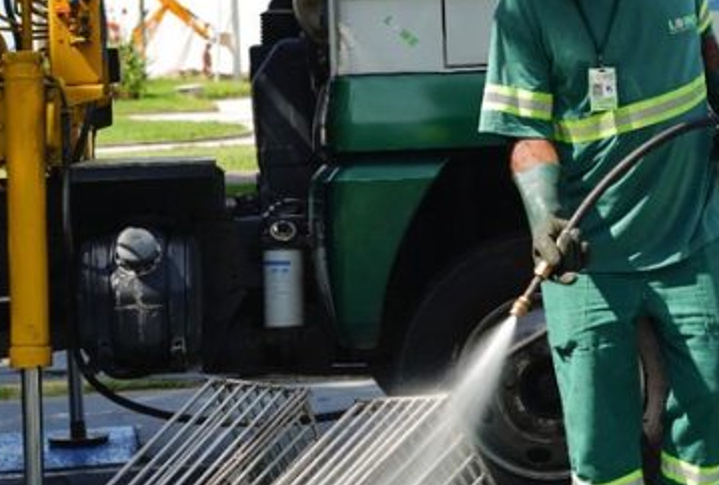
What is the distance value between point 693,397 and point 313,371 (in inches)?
68.3

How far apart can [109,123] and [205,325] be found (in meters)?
1.78

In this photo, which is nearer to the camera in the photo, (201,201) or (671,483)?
(671,483)

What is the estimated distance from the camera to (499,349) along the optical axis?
229 inches

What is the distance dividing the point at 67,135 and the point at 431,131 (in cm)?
116

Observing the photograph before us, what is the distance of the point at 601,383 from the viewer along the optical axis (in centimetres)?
519

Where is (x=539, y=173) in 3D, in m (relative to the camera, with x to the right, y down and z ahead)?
(0.44, -0.17, 5.15)

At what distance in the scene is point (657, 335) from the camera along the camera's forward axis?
5385 mm

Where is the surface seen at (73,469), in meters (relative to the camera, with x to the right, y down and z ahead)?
(-1.05, 0.83, 7.65)

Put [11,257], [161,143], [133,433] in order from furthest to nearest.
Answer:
[161,143], [133,433], [11,257]

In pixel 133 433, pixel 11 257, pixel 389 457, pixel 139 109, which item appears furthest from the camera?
pixel 139 109

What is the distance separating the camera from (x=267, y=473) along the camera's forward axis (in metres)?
5.87

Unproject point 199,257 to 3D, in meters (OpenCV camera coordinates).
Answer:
(-0.49, 0.05, 6.36)

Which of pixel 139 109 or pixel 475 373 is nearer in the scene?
pixel 475 373

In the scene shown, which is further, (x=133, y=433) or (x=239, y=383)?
(x=133, y=433)

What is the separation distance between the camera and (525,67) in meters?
5.25

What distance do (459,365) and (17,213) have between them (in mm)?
1373

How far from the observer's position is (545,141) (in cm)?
522

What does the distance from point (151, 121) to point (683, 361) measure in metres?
32.7

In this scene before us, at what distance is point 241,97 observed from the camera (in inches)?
2122

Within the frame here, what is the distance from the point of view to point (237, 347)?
657cm

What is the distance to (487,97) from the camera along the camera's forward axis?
5.31 meters

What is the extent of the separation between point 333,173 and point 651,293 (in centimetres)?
128
